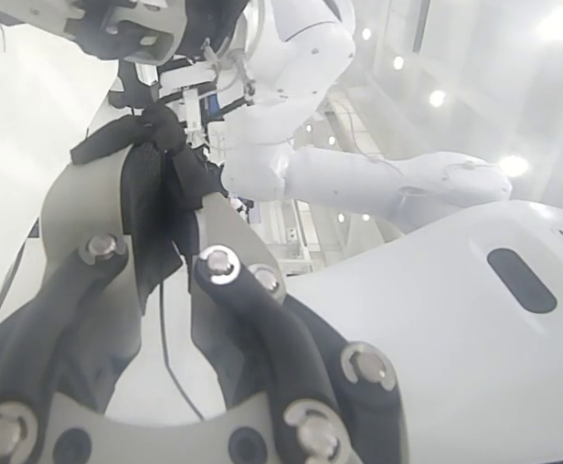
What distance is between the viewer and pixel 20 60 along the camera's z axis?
1.223 ft

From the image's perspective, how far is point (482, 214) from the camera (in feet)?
1.624

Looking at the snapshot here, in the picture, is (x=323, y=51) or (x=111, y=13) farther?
(x=323, y=51)

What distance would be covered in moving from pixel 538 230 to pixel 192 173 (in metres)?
0.416

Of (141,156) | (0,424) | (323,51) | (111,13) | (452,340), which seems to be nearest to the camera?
(0,424)

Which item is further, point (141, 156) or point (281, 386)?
point (141, 156)

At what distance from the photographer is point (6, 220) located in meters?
0.365

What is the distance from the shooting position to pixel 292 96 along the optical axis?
0.367m

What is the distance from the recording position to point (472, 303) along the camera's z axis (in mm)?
434

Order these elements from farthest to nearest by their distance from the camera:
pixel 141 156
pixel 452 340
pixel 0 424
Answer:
pixel 452 340 > pixel 141 156 > pixel 0 424

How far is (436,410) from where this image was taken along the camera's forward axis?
408mm

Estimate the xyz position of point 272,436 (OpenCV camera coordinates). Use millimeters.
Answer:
(-3, 29, 69)

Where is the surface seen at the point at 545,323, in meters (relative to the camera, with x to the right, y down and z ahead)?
(0.194, 0.063, 0.405)

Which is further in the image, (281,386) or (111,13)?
(111,13)

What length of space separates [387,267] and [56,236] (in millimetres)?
430

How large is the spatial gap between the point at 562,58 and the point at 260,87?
5162 mm

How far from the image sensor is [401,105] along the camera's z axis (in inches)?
237.96

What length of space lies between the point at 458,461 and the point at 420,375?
0.198 ft

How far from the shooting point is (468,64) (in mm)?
5219

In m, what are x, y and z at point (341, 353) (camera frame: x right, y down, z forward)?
(0.009, 0.021, 0.086)

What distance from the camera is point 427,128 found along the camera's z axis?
5780 mm

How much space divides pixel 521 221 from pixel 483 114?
5.323 meters

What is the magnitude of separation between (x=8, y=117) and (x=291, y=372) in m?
0.422
